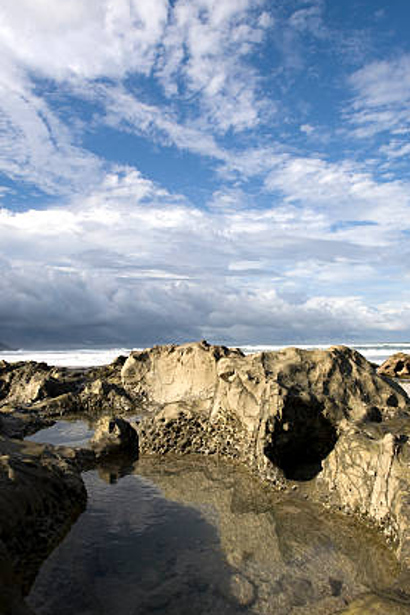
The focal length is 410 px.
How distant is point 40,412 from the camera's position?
11811 mm

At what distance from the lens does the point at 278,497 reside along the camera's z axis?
18.0 ft

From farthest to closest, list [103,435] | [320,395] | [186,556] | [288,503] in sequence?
[103,435], [320,395], [288,503], [186,556]

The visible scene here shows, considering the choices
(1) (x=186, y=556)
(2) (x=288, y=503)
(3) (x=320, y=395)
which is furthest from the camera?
(3) (x=320, y=395)

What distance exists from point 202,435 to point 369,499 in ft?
11.1

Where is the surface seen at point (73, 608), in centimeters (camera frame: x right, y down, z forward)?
(-110, 252, 323)

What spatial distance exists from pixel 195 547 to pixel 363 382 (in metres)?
4.68

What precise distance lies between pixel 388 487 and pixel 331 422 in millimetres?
1817

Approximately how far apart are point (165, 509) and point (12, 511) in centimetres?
196

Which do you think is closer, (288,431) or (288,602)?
(288,602)

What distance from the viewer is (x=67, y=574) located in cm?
373

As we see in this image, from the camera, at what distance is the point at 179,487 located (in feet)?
19.7

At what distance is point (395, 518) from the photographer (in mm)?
4207

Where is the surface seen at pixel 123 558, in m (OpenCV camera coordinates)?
(-0.84, 2.60, 4.03)

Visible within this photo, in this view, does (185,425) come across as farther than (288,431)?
Yes

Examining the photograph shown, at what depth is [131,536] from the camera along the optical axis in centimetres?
453

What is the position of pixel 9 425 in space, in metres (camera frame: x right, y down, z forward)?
(-4.36, 2.71, 9.05)

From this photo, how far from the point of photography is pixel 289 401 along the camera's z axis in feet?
20.1

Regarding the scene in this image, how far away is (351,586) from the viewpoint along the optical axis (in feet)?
11.5

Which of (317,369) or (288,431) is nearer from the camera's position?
(288,431)

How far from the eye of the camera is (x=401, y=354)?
19.2 meters

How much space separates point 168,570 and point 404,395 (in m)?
6.09

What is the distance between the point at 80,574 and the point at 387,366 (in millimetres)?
17767
